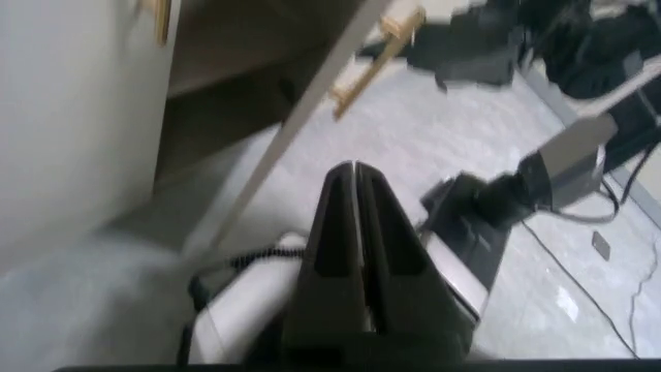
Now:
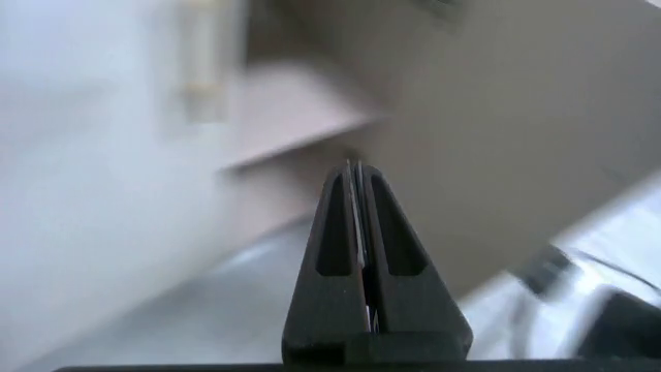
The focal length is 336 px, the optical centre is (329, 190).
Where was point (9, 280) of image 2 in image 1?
out of view
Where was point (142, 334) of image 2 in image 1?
[60, 273]
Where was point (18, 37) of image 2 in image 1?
out of view
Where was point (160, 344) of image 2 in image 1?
[85, 282]
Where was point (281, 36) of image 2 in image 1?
out of view
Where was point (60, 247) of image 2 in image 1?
out of view
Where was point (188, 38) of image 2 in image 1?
out of view
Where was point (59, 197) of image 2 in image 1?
out of view
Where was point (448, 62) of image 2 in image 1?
out of view
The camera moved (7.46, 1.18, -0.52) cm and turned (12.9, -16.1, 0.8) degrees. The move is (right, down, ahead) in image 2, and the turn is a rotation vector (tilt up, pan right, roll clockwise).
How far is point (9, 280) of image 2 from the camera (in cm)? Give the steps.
Match in image 1: out of view, so can't triangulate
Estimated depth ≈ 38.9 cm
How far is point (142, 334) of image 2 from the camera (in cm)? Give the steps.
Match in image 1: (60, 273)
Lens distortion: small
With the camera's turn undone = (60, 273) rotated by (-12.9, 16.1, -0.8) degrees = (177, 341)
Disparity in x = 177 - 142 = 35 px
Pixels from centre = 177 - 329 = -152 px
Depth = (focal length * move right - pixels from centre * move ahead) / disparity = (336 * 7.46 - (-152) * (-0.52)) / 35 = (2506.56 - 79.04) / 35 = 2427.52 / 35 = 69.4 cm
